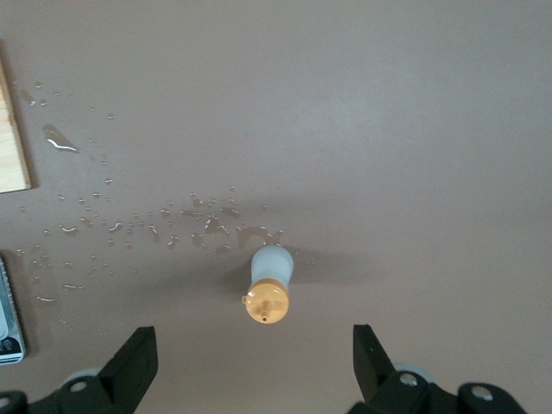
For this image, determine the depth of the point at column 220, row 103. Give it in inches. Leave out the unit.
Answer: 20.9
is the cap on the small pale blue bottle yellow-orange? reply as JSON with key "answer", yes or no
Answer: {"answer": "yes"}
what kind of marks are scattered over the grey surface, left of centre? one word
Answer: droplets
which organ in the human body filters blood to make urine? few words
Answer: the kidneys
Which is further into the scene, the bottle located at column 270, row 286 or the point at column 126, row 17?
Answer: point at column 126, row 17
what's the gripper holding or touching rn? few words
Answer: nothing, it's empty
